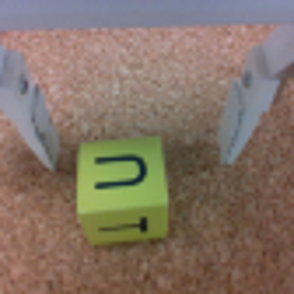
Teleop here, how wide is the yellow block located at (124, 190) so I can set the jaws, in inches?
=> 1.4 in
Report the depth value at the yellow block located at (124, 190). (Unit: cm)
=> 14.5 cm
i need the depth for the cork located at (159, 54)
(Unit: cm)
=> 24.2 cm
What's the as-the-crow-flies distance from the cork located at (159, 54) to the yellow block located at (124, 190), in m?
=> 0.126 m
